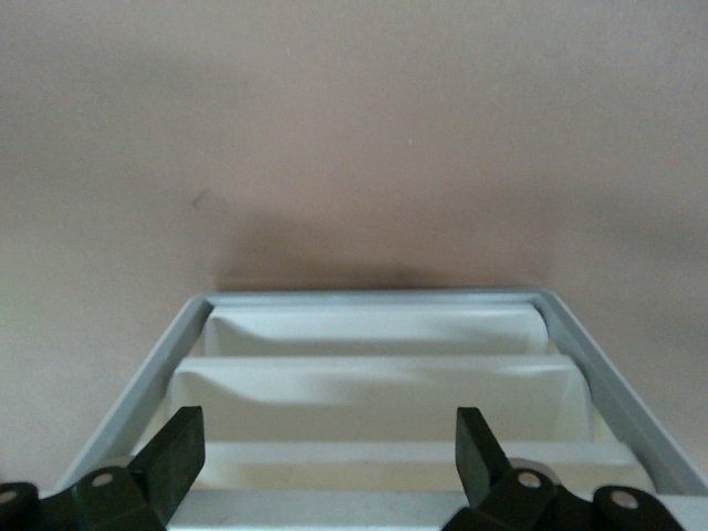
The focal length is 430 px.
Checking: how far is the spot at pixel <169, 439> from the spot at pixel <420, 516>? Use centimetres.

Best guess: 9.1 centimetres.

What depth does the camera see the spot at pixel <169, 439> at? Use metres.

Looks like 0.125 metres.

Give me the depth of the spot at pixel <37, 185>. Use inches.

Somewhere near 12.4 inches.

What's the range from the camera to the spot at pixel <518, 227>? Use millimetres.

I'd estimate 315 millimetres.

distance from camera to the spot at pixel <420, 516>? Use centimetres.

I'd estimate 15.2 centimetres.

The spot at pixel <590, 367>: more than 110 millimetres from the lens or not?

yes

